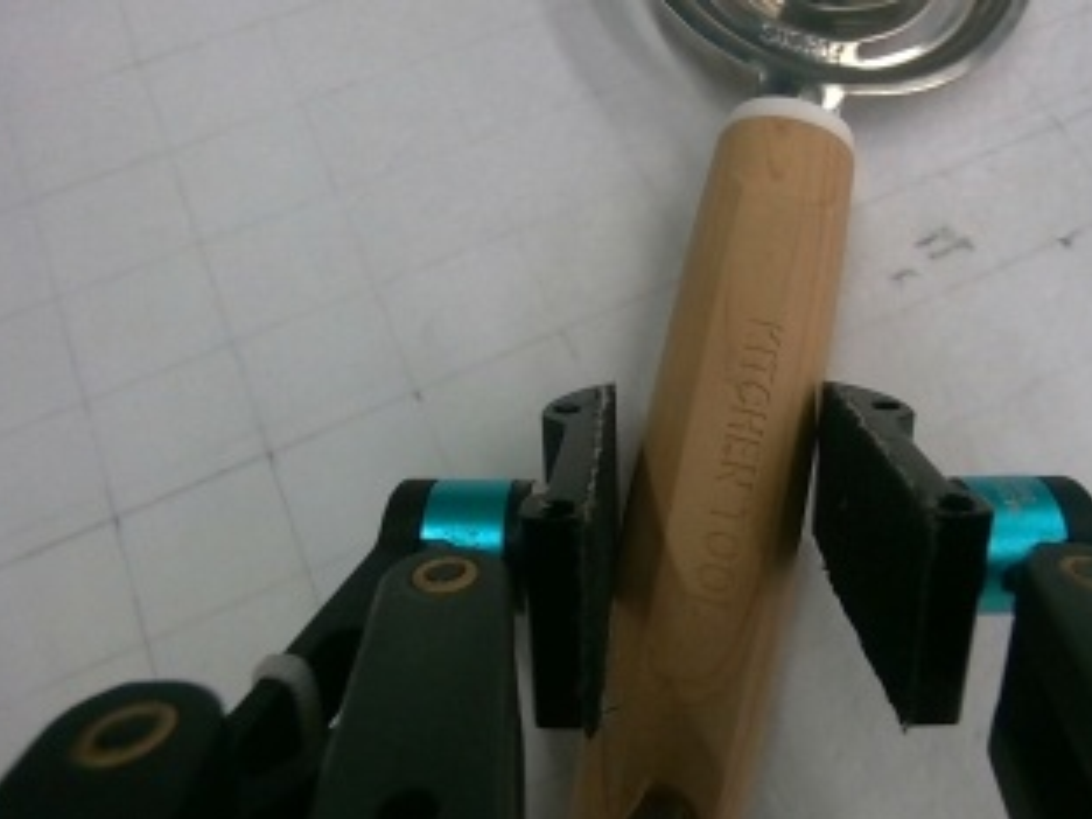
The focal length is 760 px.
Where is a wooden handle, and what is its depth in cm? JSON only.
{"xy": [715, 512], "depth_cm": 8.4}
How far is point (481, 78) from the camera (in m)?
0.13
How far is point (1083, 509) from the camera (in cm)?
7.1
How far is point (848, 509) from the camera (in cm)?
8.3
